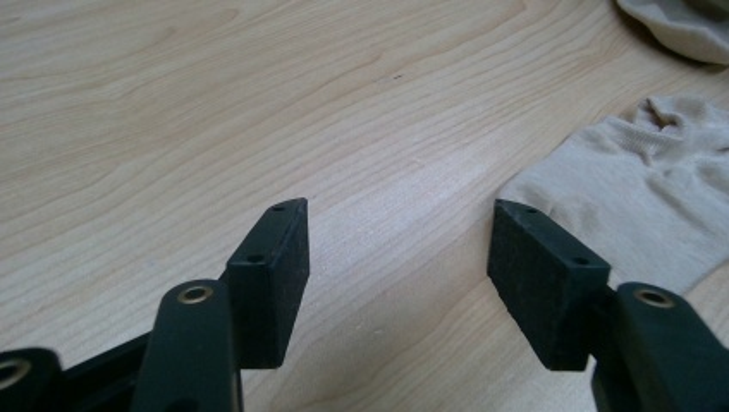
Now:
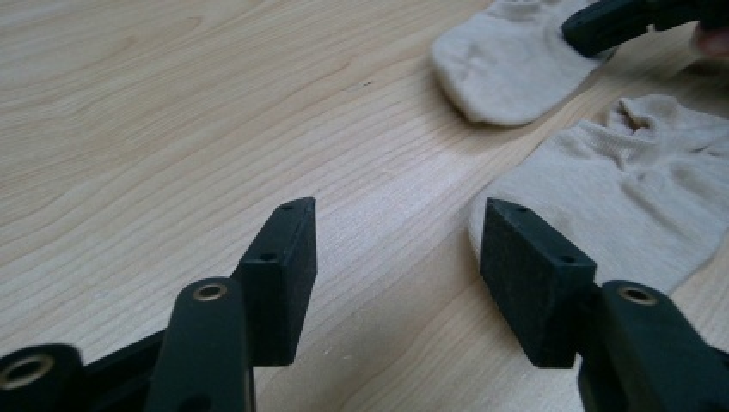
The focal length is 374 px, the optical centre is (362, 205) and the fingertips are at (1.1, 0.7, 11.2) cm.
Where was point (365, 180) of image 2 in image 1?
[396, 168]
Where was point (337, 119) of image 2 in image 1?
[369, 109]
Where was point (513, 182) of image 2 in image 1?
[540, 174]
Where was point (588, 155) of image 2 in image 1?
[614, 150]
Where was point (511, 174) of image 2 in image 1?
[538, 166]
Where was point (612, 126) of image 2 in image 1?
[639, 123]
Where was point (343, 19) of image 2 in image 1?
[373, 14]
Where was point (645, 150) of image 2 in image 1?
[672, 147]
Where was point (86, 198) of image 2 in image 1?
[133, 175]
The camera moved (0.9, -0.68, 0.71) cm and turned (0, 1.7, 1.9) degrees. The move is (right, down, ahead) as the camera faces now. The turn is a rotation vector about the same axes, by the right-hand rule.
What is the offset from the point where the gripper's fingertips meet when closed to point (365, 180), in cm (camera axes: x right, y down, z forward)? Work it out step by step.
Same point in image 1: (396, 168)
Lens distortion: small
With the camera's turn undone = (396, 168) rotated by (0, -1.7, -1.9) degrees = (384, 167)
Disparity in x = 384 - 365 = 19 px
Pixels from centre = 384 - 362 = 22 px
Depth = (focal length * move right - pixels from centre * move ahead) / disparity = (374 * 0.9 - 22 * 0.71) / 19 = (336.6 - 15.62) / 19 = 320.98 / 19 = 16.9 cm
Right of the camera = (x - centre x) * depth / focal length = (365 - 362) * 16.9 / 374 = 0.1 cm
Down from the camera = (y - centre y) * depth / focal length = (180 - 205) * 16.9 / 374 = -1.1 cm
From the fingertips = (right, down, depth) - fingertips = (0.1, -1.1, 16.9) - (1.1, 0.7, 11.2) = (-1.0, -1.8, 5.7) cm
Between the fingers? no
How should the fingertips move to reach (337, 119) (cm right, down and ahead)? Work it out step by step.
Same point in image 1: (369, 109)
Lens distortion: small
With the camera's turn undone = (369, 109) rotated by (0, -1.7, -1.9) degrees = (355, 109)
Disparity in x = 355 - 337 = 18 px
Pixels from centre = 355 - 362 = -7 px
Depth = (focal length * move right - pixels from centre * move ahead) / disparity = (374 * 0.9 - (-7) * 0.71) / 18 = (336.6 - (-4.97)) / 18 = 341.57 / 18 = 19.0 cm
Right of the camera = (x - centre x) * depth / focal length = (337 - 362) * 19.0 / 374 = -1.3 cm
Down from the camera = (y - centre y) * depth / focal length = (119 - 205) * 19.0 / 374 = -4.4 cm
From the fingertips = (right, down, depth) - fingertips = (-1.3, -4.4, 19.0) - (1.1, 0.7, 11.2) = (-2.4, -5.1, 7.8) cm
Between the fingers? no
